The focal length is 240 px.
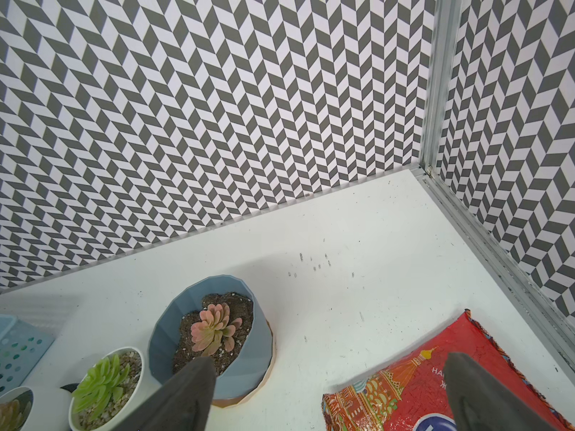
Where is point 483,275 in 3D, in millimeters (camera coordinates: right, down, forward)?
(320, 91, 360)

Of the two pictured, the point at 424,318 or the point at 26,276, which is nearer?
the point at 424,318

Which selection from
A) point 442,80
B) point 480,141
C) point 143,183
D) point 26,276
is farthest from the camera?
point 26,276

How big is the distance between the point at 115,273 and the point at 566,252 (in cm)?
85.2

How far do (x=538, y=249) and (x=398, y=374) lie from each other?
0.989 ft

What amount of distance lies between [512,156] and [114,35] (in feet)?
2.157

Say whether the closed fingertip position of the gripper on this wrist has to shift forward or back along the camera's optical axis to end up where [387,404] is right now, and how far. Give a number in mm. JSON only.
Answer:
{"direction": "forward", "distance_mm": 170}

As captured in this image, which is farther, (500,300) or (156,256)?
(156,256)

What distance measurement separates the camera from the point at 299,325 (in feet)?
1.289

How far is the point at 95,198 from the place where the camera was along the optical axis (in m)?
0.577

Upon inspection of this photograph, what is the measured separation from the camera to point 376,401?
0.889 ft

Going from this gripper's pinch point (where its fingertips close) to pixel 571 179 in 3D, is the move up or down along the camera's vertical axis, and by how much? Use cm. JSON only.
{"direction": "up", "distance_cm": 9.9}

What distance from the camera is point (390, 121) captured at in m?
0.547

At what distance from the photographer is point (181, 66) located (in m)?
0.445

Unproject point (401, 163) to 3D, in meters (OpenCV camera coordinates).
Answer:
(0.302, -0.126, 0.611)

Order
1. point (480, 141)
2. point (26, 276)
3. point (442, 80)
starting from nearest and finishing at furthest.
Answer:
point (480, 141), point (442, 80), point (26, 276)

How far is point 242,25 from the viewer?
1.384ft

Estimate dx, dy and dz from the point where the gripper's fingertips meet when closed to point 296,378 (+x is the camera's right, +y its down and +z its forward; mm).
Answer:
(4, 167, 252)

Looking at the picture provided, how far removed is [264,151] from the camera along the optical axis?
1.814 feet

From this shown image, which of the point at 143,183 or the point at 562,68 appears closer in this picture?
the point at 562,68

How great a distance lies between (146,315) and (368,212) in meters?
0.492

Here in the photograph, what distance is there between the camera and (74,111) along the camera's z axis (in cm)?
47.4

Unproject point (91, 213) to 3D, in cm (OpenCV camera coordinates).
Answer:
(-43.8, -0.2, 59.6)

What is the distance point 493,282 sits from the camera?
0.349m

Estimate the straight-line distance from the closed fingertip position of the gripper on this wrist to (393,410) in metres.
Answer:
0.250

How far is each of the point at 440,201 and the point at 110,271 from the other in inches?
30.57

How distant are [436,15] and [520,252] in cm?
43.2
